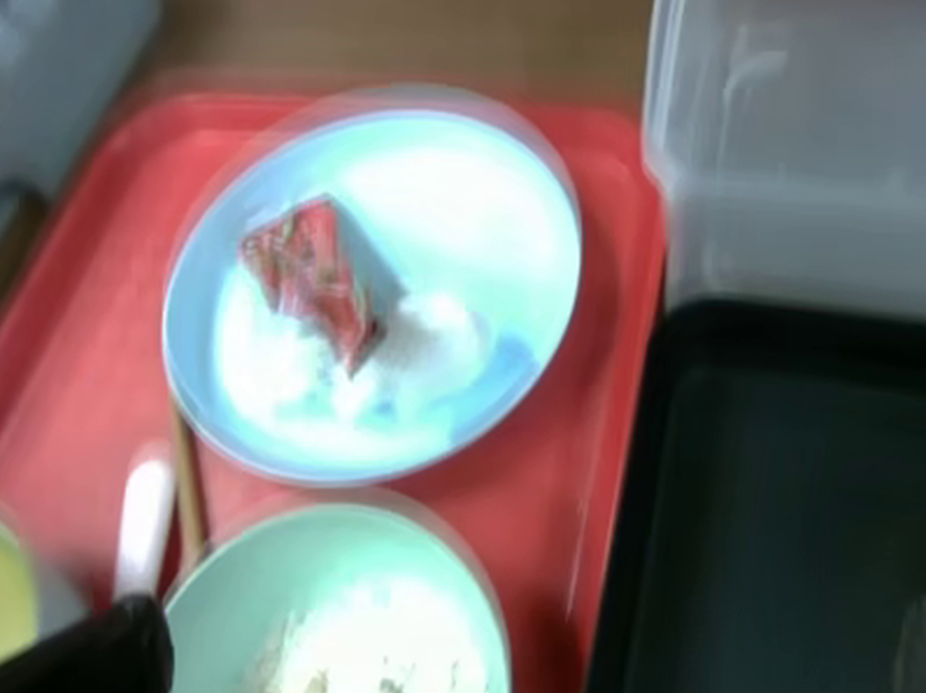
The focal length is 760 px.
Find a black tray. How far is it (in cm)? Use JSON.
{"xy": [882, 463], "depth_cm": 27.5}
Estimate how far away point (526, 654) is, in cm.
26.6
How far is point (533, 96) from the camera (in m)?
0.389
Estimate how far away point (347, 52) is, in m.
0.427
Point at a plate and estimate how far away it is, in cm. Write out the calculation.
Pixel: (443, 180)
Edge pixels: (163, 351), (577, 241)
Size in pixels = √((577 − 163)² + (351 − 241)²) = 428 px
True size ≈ 18.5 cm
Depth = focal length × true size ÷ size in pixels = 760 × 18.5 ÷ 428 = 32.9 cm
